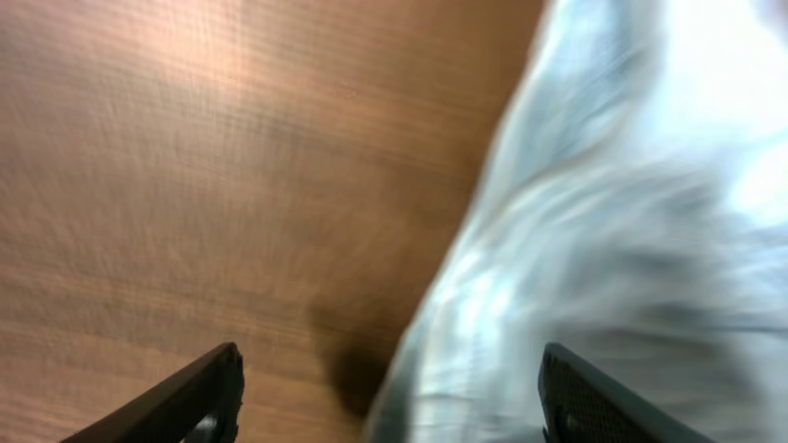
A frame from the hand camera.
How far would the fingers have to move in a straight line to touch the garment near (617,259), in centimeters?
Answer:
8.0 centimeters.
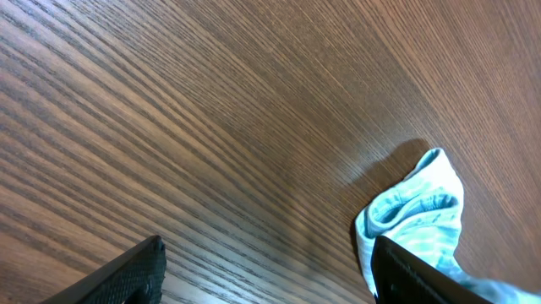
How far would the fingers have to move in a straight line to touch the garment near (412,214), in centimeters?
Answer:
18.4 centimeters.
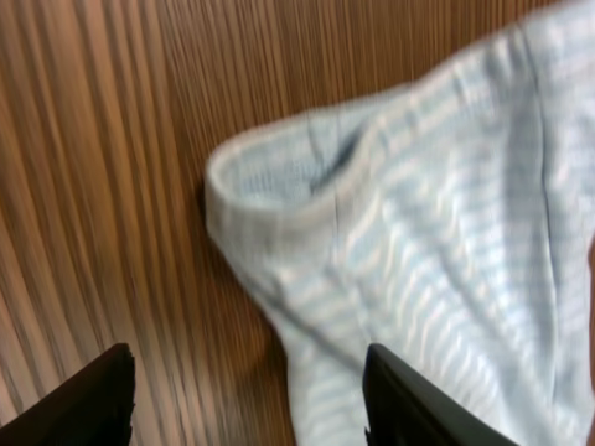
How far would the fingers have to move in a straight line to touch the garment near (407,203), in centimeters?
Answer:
9.8 centimeters.
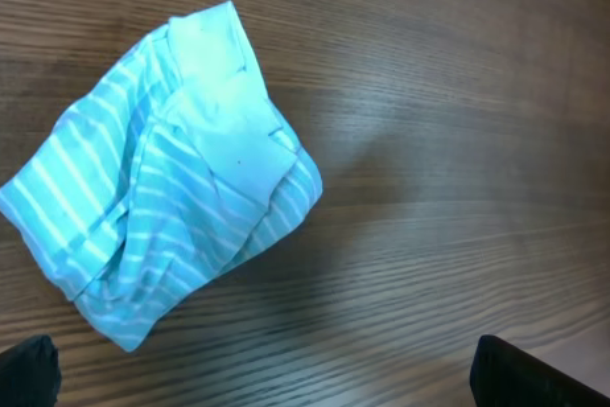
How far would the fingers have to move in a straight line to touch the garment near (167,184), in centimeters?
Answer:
12.0 centimeters.
